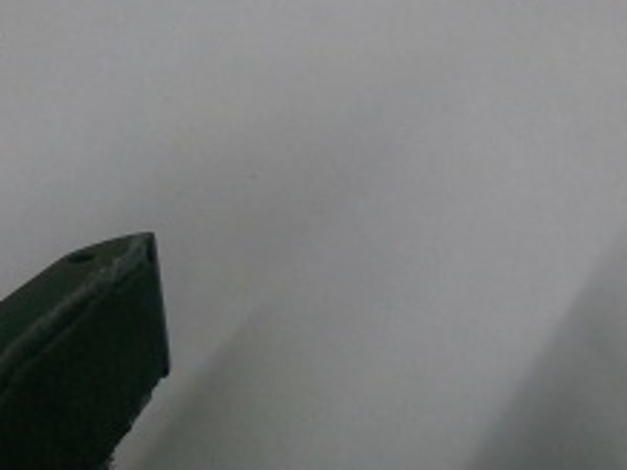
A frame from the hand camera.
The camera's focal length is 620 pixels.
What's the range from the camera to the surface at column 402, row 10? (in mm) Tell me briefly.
Close to 156 mm.
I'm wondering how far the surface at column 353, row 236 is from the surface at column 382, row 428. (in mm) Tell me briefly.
approx 38 mm
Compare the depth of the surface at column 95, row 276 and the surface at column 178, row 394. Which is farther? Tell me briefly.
Probably the surface at column 178, row 394.
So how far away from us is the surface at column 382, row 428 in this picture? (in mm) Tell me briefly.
110 mm, roughly.
